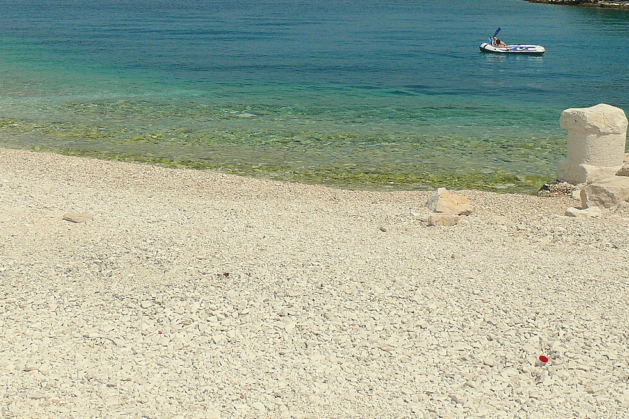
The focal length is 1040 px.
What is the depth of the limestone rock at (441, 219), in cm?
1190.0
